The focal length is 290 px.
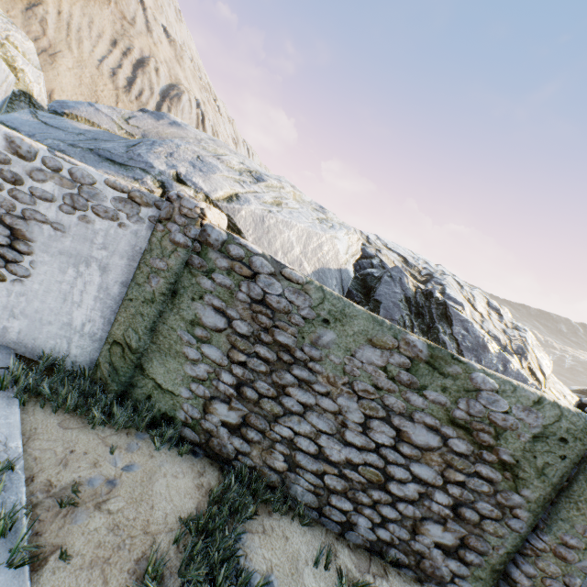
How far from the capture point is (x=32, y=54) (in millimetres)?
9211

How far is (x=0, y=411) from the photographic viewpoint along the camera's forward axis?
133 inches

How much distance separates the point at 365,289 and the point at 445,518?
531 cm

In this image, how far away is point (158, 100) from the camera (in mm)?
28438

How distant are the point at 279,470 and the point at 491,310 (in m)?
12.8

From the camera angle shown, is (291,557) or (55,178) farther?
(55,178)

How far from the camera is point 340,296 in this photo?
3.93 m

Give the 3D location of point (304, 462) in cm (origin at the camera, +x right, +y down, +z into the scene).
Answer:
(15, 235, 407)

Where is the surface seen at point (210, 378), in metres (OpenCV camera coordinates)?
(-1.18, 1.21, 4.18)

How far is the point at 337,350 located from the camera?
12.9 feet

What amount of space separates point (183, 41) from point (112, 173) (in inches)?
2488

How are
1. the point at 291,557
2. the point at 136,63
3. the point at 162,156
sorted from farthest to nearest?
the point at 136,63 > the point at 162,156 > the point at 291,557

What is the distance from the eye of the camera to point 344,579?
3.33m

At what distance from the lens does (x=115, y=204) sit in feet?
13.6

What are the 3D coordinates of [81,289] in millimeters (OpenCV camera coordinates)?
(-3120, -61, 4312)

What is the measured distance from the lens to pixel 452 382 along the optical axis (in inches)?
148

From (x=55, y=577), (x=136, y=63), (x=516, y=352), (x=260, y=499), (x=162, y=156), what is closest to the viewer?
(x=55, y=577)

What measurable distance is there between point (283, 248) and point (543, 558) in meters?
6.05

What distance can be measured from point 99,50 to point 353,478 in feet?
121

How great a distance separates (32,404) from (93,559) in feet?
6.97

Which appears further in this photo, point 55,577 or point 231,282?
point 231,282

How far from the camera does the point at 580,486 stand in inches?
138

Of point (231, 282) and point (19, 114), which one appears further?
point (19, 114)
